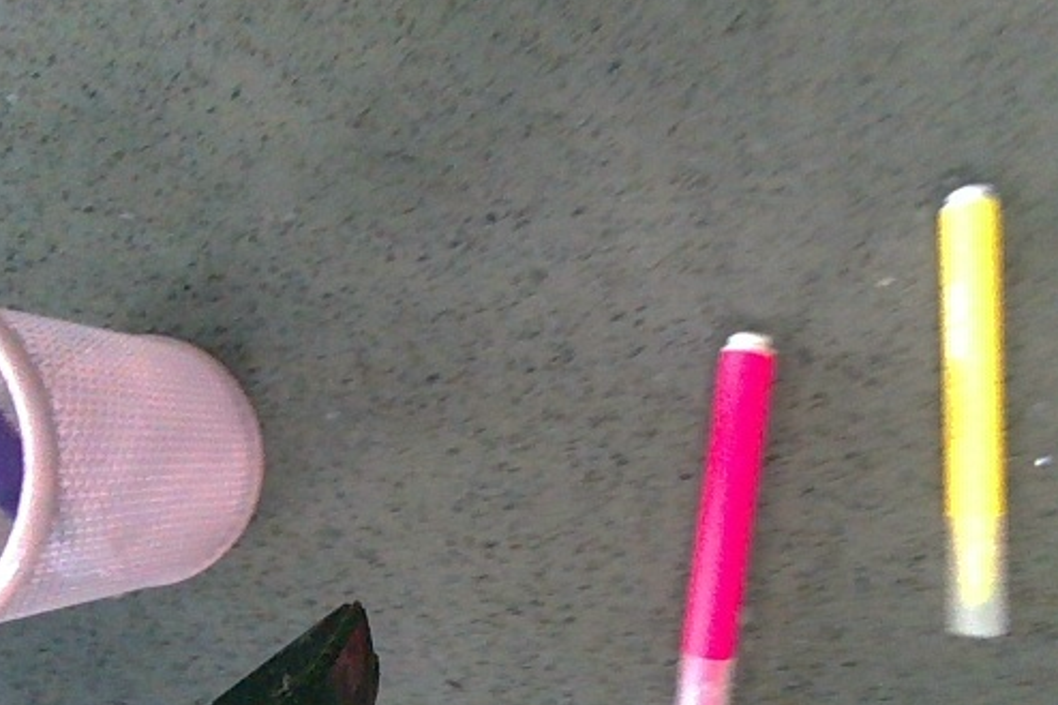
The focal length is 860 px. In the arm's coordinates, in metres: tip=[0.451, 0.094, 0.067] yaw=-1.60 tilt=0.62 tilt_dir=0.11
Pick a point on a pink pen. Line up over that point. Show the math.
Pink pen: at (744, 376)
Going straight down, the gripper lands at: (715, 562)
Error right in the image: about 0.007 m
Error up in the image: about 0.054 m
Image right, in the arm's axes = (cos(yaw), sin(yaw)) = (cos(-1.60), sin(-1.60)) = (-0.029, -1.000)
Image up, in the arm's axes = (-sin(yaw), cos(yaw)) = (1.000, -0.029)
Move = error right * image right + error up * image up = 0.007 * (-0.029, -1.000) + 0.054 * (1.000, -0.029) = (0.054, -0.009) m
Goal = tip + move = (0.451, 0.094) + (0.054, -0.009) = (0.505, 0.085) m
Distance to move = sqrt(0.054^2 + (-0.009)^2) = 0.055 m
Lined up already (within 0.02 m)? 0.055 >= 0.02, so no
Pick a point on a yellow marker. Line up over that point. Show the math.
Yellow marker: at (969, 221)
Going straight down, the gripper lands at: (715, 562)
Error right in the image: about 0.073 m
Error up in the image: about 0.100 m
Image right, in the arm's axes = (cos(yaw), sin(yaw)) = (cos(-1.60), sin(-1.60)) = (-0.029, -1.000)
Image up, in the arm's axes = (-sin(yaw), cos(yaw)) = (1.000, -0.029)
Move = error right * image right + error up * image up = 0.073 * (-0.029, -1.000) + 0.100 * (1.000, -0.029) = (0.098, -0.076) m
Goal = tip + move = (0.451, 0.094) + (0.098, -0.076) = (0.549, 0.018) m
Distance to move = sqrt(0.098^2 + (-0.076)^2) = 0.124 m
Lined up already (within 0.02 m)? 0.124 >= 0.02, so no
